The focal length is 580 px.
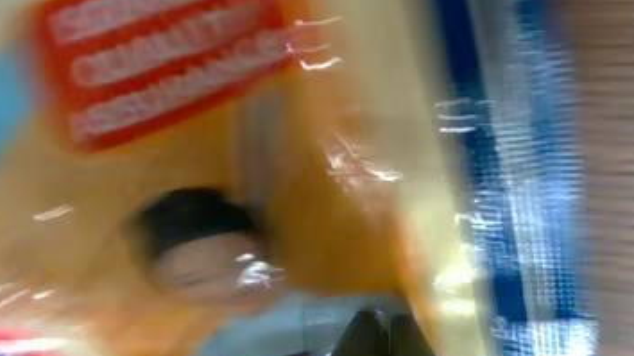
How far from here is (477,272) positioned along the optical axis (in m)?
0.087

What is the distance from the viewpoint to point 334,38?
3.00 inches

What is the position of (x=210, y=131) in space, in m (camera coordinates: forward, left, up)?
(0.087, 0.015, 0.007)

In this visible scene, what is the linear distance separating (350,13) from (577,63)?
0.095ft

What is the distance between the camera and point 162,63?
0.272 feet

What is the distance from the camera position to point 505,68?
7.0 cm

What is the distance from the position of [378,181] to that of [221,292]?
33mm

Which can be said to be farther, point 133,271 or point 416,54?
point 133,271

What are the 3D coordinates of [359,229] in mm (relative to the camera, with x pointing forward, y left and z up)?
(88, -7, -8)

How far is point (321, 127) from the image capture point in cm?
8.3

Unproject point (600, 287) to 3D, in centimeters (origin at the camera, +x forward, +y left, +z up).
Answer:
(8.3, -4.2, -1.6)

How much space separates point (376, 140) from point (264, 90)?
17 millimetres

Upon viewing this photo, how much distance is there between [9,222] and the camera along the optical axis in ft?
0.334

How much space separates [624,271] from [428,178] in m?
0.031

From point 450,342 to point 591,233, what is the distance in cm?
2.9

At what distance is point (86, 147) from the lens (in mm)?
92

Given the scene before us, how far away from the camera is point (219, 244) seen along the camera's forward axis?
0.308 feet

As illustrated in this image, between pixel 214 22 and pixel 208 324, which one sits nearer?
pixel 214 22

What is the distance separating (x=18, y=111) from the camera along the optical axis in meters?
0.092
